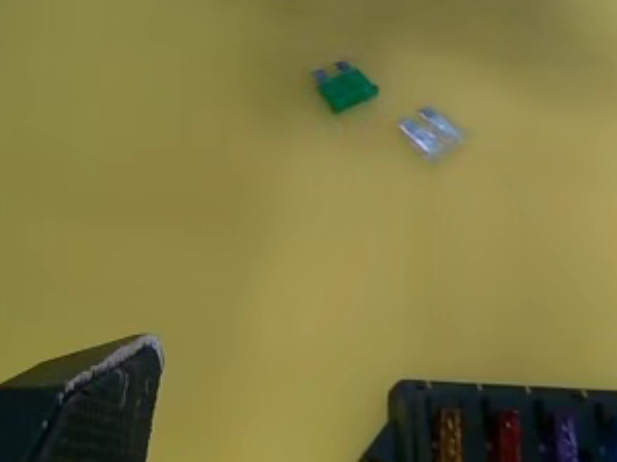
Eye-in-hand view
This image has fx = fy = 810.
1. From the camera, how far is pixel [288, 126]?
26.0 cm.
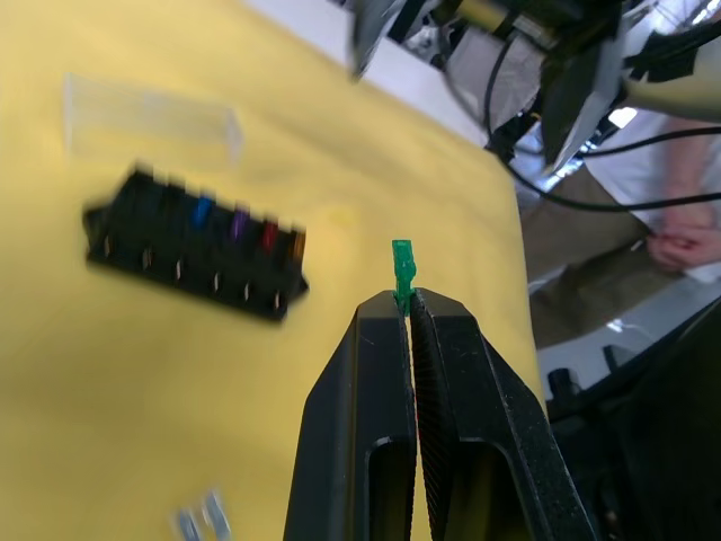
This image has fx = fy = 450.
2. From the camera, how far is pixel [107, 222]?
19.5 cm.
